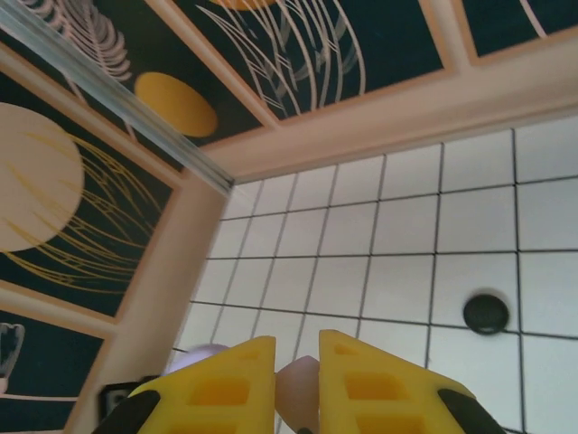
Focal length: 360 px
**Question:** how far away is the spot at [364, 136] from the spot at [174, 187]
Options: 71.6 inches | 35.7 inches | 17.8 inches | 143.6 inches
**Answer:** 17.8 inches

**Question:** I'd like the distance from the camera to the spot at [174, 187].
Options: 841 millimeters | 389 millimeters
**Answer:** 841 millimeters

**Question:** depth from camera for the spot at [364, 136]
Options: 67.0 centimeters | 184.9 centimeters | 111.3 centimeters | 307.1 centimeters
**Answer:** 67.0 centimeters

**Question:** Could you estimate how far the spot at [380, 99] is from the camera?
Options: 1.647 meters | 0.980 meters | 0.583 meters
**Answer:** 0.583 meters

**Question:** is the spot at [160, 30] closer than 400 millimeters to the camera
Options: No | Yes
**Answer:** No

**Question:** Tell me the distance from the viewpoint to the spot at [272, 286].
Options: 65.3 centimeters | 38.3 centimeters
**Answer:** 65.3 centimeters

